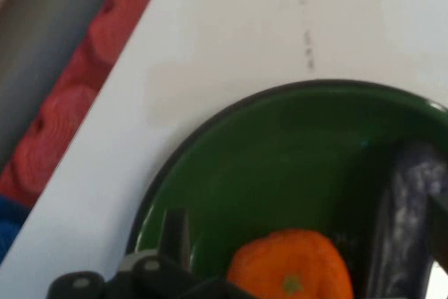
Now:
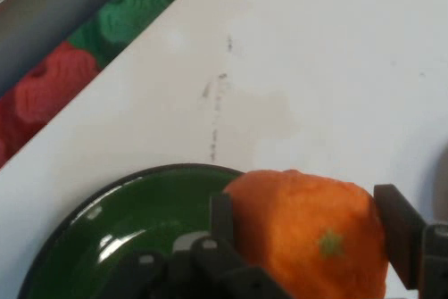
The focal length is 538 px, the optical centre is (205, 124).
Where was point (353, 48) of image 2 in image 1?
out of view
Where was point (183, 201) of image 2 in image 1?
[282, 128]
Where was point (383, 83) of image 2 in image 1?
out of view
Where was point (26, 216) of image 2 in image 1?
[114, 183]
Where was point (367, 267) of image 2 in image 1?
out of view
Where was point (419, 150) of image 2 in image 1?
out of view
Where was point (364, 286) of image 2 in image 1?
out of view
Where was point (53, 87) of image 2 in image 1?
[126, 18]
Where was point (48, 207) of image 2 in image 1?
[135, 168]
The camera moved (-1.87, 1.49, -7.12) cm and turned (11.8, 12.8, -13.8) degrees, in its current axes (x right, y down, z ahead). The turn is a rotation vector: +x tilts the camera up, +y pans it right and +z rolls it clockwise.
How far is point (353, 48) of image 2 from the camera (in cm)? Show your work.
Same point in image 1: out of view, so can't triangulate
Depth by eye ≈ 51.3 cm
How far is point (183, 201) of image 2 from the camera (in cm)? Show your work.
Same point in image 1: (282, 128)
Lens distortion: small
Corrected for the turn = (282, 128) rotated by (-11.8, -12.8, 13.8) degrees = (146, 244)
Disparity in y = 244 - 201 = 43 px
Pixels from centre = 244 - 124 = 120 px
Depth = (focal length * move down - pixels from centre * move ahead) / disparity = (538 * 1.49 - 120 * (-7.12)) / 43 = (801.62 - (-854.4)) / 43 = 1656.02 / 43 = 38.5 cm
